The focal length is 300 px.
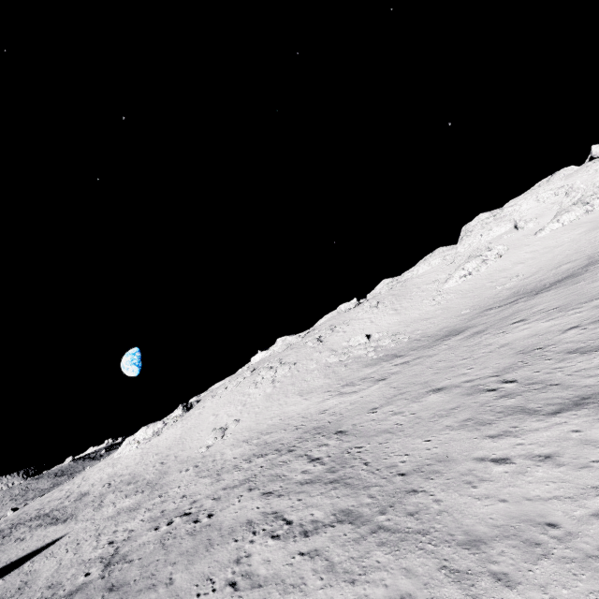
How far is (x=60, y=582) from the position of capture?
1764cm

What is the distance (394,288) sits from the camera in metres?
59.9

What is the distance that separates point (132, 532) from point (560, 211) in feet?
225

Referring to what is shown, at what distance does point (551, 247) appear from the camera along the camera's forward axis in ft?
135

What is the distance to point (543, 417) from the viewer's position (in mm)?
11625

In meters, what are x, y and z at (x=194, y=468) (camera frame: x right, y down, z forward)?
(-10.07, 16.16, 28.66)

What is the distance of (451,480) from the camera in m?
10.7

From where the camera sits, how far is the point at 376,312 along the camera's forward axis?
51.2 meters

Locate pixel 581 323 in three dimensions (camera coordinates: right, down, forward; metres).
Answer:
(16.30, 1.38, 17.30)

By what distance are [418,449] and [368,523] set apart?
4.26m

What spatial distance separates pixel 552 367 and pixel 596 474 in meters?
7.63

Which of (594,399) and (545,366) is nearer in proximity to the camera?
(594,399)

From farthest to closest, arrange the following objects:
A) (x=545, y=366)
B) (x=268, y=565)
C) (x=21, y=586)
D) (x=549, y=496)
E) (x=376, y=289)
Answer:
(x=376, y=289) > (x=21, y=586) > (x=545, y=366) > (x=268, y=565) > (x=549, y=496)

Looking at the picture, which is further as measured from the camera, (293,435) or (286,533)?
(293,435)

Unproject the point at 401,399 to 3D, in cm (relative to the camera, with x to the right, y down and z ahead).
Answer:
(668, 656, 1970)

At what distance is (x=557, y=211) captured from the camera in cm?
5006

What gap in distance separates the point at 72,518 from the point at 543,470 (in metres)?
40.0

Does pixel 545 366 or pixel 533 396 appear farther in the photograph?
pixel 545 366

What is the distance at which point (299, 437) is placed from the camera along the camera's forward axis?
22.3m

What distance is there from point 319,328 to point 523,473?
46563 millimetres

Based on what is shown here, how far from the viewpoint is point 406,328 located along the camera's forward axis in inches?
1578

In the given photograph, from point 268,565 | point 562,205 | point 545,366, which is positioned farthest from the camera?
point 562,205

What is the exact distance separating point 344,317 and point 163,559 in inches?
1761
